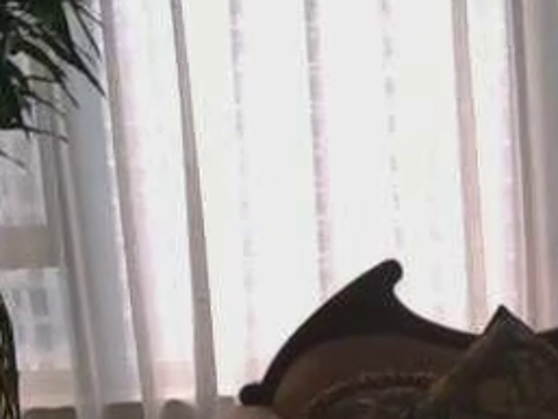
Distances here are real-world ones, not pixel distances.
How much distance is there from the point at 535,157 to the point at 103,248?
4.074ft

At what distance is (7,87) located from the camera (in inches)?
74.11

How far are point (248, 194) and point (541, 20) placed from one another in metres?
0.946

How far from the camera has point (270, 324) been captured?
2.447 metres

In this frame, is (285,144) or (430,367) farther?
(285,144)

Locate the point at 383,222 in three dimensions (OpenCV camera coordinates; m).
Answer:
(0.294, 0.037, 2.414)

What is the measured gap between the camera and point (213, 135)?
2455mm

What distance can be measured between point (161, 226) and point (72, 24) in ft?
1.896

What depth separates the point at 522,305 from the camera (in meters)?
2.350

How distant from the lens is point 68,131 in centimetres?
250.0

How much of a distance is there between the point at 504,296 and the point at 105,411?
1.195m

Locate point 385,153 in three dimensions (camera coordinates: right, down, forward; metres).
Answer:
(0.298, -0.157, 2.411)

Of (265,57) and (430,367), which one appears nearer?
(430,367)

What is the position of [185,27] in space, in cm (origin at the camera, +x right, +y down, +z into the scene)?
(-24.6, -48.9, 245.5)

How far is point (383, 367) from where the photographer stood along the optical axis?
66.67 inches

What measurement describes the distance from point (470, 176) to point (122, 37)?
3.359 ft

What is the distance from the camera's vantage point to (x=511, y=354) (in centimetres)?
152.9

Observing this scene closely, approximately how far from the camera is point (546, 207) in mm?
2359

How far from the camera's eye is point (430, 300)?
7.872ft

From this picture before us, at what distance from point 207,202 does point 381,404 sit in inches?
41.08
